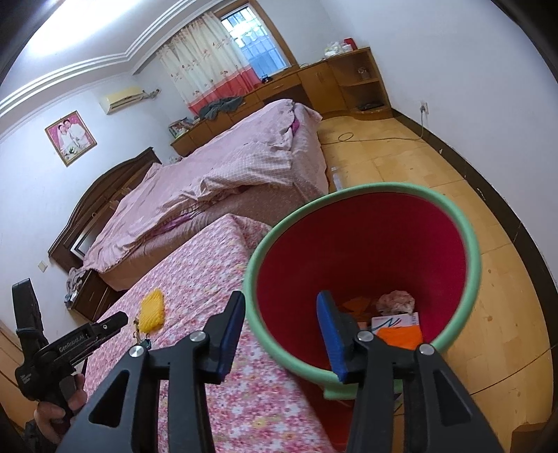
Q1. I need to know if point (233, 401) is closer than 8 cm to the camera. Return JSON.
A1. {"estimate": false}

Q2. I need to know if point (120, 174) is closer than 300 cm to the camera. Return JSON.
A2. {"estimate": true}

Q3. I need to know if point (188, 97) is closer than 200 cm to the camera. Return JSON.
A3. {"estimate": false}

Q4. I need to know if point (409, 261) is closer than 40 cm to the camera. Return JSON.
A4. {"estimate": true}

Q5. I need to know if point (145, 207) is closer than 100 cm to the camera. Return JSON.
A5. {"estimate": false}

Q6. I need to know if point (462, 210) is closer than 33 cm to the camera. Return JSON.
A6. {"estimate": false}

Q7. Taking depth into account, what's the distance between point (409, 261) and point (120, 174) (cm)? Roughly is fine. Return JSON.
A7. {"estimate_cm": 294}

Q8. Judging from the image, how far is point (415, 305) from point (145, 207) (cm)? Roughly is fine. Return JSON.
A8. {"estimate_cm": 180}

